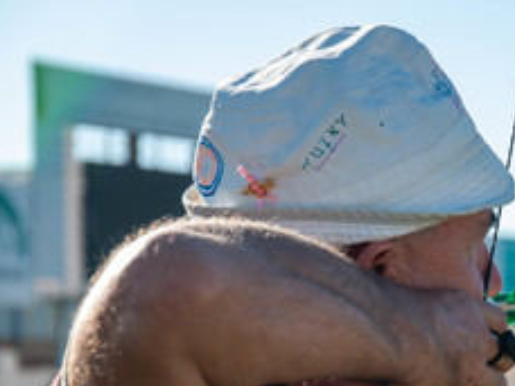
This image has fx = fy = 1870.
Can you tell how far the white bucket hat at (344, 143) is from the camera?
That's 124.8 centimetres.

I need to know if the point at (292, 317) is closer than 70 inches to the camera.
Yes

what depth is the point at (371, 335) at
Depth: 116.9 centimetres.

